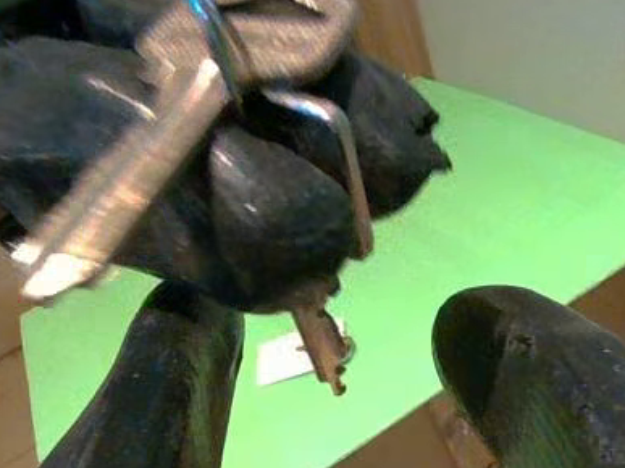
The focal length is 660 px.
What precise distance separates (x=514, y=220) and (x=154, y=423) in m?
0.582

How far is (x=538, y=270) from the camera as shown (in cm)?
54.6

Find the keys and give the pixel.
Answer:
(196, 73)

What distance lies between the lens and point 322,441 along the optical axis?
47.8cm

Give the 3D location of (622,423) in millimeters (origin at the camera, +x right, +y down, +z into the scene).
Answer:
(30, 18, 63)

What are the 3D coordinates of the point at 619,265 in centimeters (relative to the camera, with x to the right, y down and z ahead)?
(24.2, 2.5, 52.2)

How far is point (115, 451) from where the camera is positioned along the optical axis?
59 mm

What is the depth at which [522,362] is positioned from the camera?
0.077m

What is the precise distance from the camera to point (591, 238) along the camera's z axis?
21.89 inches

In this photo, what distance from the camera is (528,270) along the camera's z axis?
0.549 m

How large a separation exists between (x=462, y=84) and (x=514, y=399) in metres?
0.820

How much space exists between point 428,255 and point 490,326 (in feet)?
1.723

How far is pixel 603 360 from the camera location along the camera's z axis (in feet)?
0.225

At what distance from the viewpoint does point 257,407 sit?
1.720 ft
